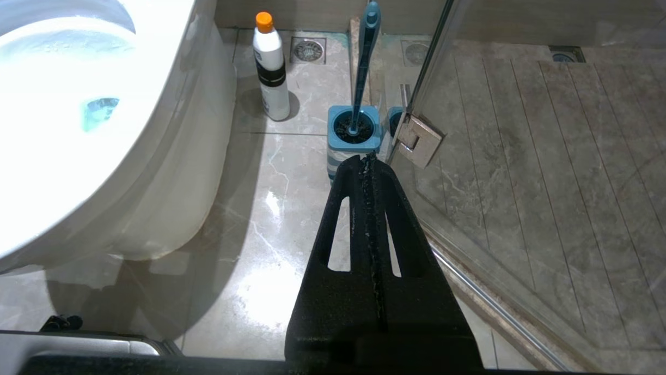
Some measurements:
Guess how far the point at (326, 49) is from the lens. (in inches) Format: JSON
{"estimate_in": 37.7}

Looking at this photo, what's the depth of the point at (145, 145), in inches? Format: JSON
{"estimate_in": 15.2}

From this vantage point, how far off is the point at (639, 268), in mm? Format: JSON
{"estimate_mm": 457}

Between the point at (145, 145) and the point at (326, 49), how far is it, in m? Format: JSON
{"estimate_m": 0.689}

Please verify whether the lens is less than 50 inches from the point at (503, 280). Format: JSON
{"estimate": true}

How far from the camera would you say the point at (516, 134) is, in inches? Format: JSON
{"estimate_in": 15.3}

